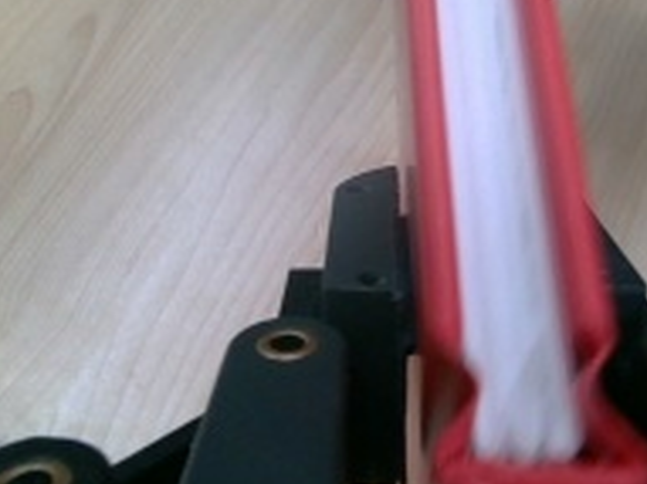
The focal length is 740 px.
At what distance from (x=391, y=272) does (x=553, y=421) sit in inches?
0.94

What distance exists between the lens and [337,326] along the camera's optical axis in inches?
3.21

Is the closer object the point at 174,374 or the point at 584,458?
the point at 584,458

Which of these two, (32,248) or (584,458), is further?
(32,248)

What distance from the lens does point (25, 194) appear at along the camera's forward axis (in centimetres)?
30.5

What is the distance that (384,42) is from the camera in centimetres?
36.7

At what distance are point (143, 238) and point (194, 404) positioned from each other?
7.1 cm

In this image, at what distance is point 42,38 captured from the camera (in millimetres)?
340

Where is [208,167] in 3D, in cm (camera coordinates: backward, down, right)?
(-32.2, -3.2, -4.9)

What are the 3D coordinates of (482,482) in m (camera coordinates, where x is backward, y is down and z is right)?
(-0.067, 0.022, 0.015)

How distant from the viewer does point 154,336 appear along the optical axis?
287mm

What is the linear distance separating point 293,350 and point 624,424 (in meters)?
0.034

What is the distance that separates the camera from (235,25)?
0.358 meters

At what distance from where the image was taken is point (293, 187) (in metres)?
0.323

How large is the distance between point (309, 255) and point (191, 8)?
0.465ft

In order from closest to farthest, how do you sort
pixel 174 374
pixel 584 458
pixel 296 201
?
pixel 584 458 → pixel 174 374 → pixel 296 201

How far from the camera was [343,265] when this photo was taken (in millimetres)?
86

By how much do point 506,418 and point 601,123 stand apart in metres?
0.327

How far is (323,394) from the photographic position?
6.7 centimetres

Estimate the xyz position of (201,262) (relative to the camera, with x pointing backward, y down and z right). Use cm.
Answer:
(-30.2, 0.8, -4.8)

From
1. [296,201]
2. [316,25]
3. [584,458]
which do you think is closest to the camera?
[584,458]

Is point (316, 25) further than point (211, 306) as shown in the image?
Yes

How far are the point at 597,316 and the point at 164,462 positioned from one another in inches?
1.73
